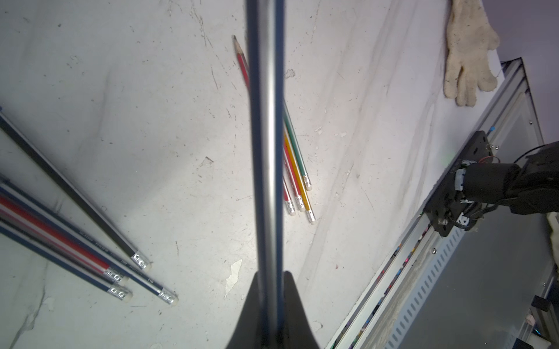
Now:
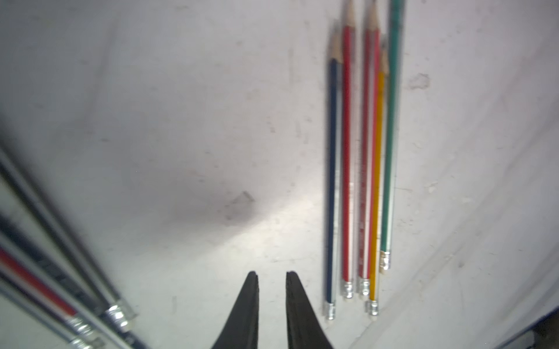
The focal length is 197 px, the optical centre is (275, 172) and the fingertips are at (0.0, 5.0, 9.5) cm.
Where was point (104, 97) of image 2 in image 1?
[107, 118]
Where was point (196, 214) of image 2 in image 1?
[179, 178]
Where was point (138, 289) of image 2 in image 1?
[149, 242]
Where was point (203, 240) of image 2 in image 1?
[187, 195]
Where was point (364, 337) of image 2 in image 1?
[315, 242]
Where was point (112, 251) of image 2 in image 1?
[126, 217]
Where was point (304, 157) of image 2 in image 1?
[237, 128]
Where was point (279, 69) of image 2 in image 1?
[208, 82]
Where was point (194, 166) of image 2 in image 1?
[171, 147]
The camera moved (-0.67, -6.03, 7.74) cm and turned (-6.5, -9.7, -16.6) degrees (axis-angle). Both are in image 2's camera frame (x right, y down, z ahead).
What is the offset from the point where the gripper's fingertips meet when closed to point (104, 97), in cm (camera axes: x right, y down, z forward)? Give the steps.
Match in image 1: (107, 118)
Lens distortion: small
Corrected for the turn = (107, 118) rotated by (6.5, 9.7, 16.6) degrees = (174, 62)
Parallax in x = 174 - 104 = 70 px
Pixels from centre = 174 - 275 = -101 px
Depth = (focal length * move right - pixels from centre * move ahead) / parallax = (197 * (-0.67) - (-101) * 7.74) / 70 = (-131.99 - (-781.74)) / 70 = 649.75 / 70 = 9.3 cm
Right of the camera ≈ -8.1 cm
Down from the camera ≈ -3.3 cm
Offset = (right, down, depth) - fingertips = (-8.1, -3.3, 9.3) - (0.0, 5.0, 9.5) = (-8.1, -8.3, -0.2) cm
Is that point where the fingertips would close? no
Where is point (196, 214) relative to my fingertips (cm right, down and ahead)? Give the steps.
Match in image 1: (179, 178)
Lens distortion: small
Corrected for the turn = (179, 178) rotated by (6.5, 9.7, 16.6) degrees = (222, 135)
Parallax in y = 135 - 214 = -79 px
Pixels from centre = 135 - 172 = -37 px
Depth = (focal length * move down - pixels from centre * move ahead) / parallax = (197 * (-6.03) - (-37) * 7.74) / (-79) = (-1187.91 - (-286.38)) / (-79) = -901.53 / (-79) = 11.4 cm
Right of the camera = (x - centre x) * depth / focal length = (196 - 275) * 11.4 / 197 = -4.6 cm
Down from the camera = (y - centre y) * depth / focal length = (214 - 172) * 11.4 / 197 = 2.4 cm
Offset = (right, down, depth) - fingertips = (-4.6, 2.4, 11.4) - (0.0, 5.0, 9.5) = (-4.6, -2.6, 1.9) cm
Is that point where the fingertips would close? no
